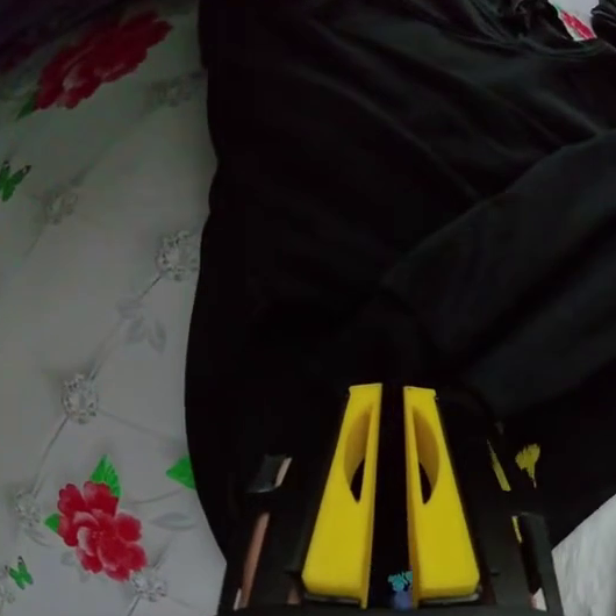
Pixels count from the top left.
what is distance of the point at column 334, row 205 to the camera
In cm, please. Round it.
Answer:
21cm
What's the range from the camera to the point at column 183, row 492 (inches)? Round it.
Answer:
8in
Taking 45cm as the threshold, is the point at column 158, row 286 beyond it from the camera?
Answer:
no
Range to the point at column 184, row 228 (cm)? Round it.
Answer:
24cm
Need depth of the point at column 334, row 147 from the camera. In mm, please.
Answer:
211mm
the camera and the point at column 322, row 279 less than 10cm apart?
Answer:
no
